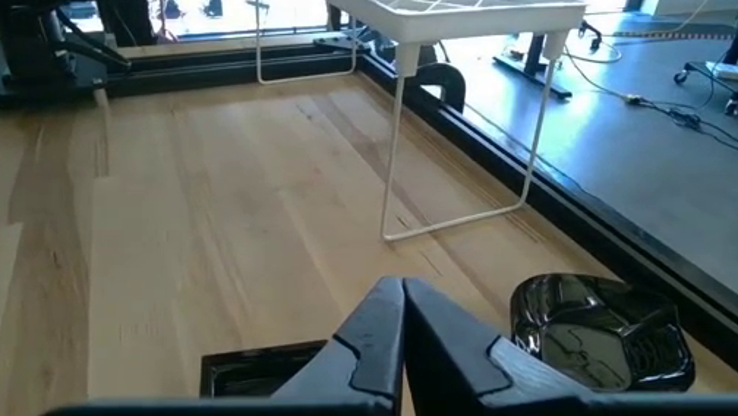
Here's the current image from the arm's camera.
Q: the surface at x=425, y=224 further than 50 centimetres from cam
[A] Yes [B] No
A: B
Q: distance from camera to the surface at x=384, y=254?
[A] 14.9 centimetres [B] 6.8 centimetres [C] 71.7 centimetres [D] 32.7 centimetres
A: D
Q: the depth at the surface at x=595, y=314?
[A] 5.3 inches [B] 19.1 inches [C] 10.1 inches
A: C
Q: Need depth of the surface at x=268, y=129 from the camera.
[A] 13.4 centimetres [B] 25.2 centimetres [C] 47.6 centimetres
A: C
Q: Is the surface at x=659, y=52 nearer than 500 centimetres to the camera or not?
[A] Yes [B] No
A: A
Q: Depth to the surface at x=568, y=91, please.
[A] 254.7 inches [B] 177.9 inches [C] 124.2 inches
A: C
